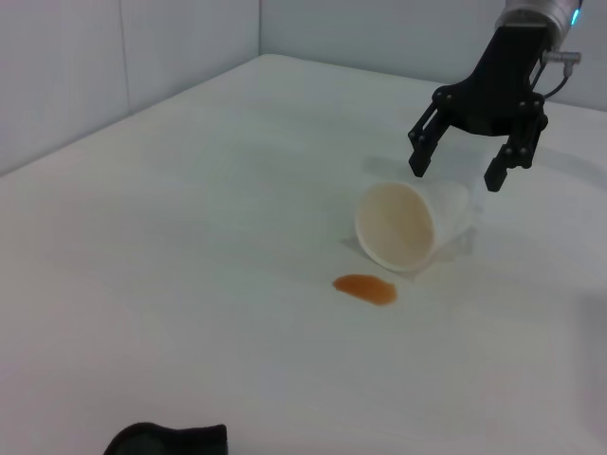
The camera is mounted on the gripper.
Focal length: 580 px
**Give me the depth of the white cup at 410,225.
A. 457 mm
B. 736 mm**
A

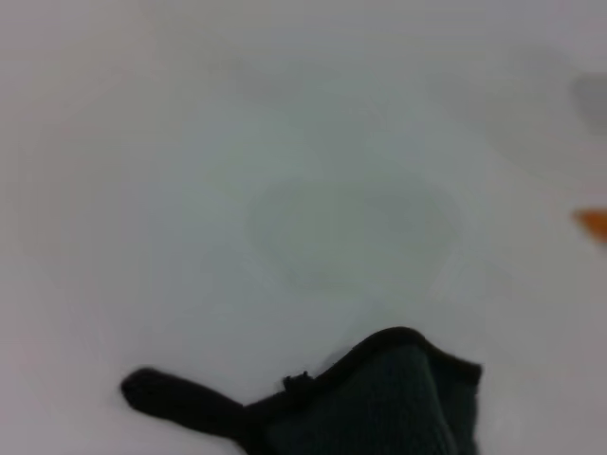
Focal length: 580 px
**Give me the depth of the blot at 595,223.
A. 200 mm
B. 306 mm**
B

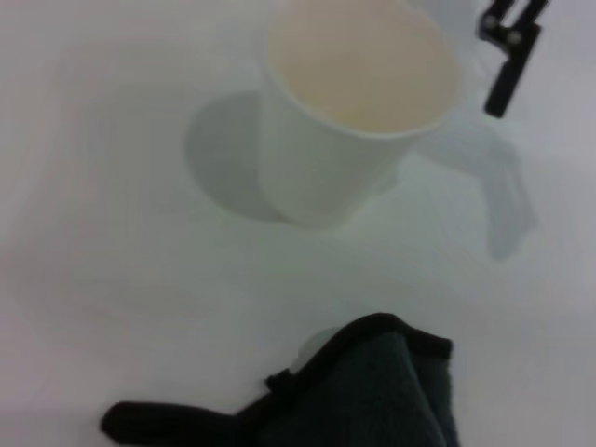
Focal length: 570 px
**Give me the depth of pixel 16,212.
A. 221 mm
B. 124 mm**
A

